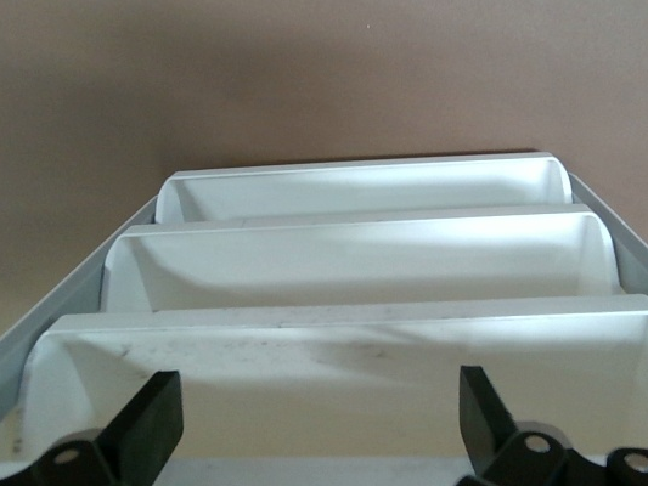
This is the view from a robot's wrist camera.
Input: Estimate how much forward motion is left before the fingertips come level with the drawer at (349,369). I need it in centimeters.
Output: 2.5
